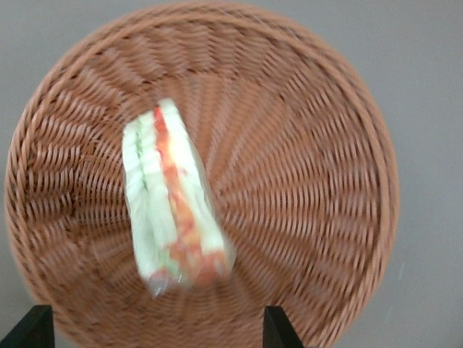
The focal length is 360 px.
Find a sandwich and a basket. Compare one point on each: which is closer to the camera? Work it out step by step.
Sandwich: at (172, 201), depth: about 20.8 cm
Basket: at (305, 155), depth: about 29.7 cm
Comparison: 20.8 < 29.7
Closer to the camera: sandwich
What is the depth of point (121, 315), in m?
0.303
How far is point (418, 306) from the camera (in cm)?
32.8
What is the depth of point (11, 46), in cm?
30.4
